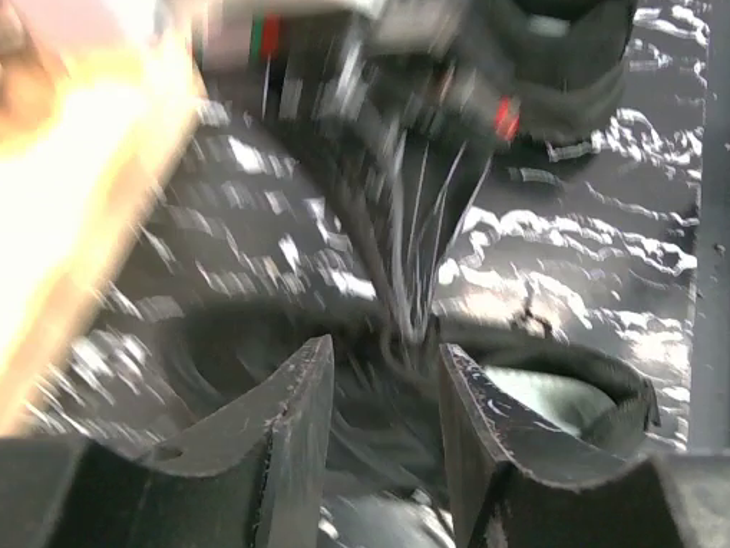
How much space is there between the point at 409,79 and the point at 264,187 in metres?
0.299

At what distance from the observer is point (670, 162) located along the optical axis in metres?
0.442

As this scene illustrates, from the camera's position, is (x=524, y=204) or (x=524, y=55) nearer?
(x=524, y=55)

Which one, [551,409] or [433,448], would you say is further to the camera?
[551,409]

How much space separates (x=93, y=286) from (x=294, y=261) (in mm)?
141

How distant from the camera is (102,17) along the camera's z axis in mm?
112

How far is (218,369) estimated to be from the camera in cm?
30.7

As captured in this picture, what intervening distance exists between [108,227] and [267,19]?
0.305 meters

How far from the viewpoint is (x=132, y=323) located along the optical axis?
39.1 centimetres

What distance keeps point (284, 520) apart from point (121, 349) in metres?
0.328

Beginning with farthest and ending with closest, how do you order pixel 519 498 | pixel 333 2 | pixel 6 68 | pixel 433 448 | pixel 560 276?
pixel 6 68 → pixel 560 276 → pixel 433 448 → pixel 333 2 → pixel 519 498

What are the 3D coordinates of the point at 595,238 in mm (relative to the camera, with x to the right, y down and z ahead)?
(173, -26, 410)

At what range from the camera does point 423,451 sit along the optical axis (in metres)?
0.266

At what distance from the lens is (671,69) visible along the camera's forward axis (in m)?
0.491

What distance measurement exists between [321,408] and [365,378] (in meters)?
0.135

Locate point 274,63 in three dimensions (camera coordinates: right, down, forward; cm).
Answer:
(-2.4, -5.7, 15.4)

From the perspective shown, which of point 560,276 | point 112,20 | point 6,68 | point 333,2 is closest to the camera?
point 112,20

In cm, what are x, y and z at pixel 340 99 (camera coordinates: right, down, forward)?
(-0.6, -4.6, 14.8)

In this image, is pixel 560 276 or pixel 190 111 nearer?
pixel 560 276

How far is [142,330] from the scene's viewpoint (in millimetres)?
389

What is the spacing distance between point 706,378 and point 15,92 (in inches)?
21.19

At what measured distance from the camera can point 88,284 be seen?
0.397 m

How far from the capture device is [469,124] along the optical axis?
18.7 centimetres
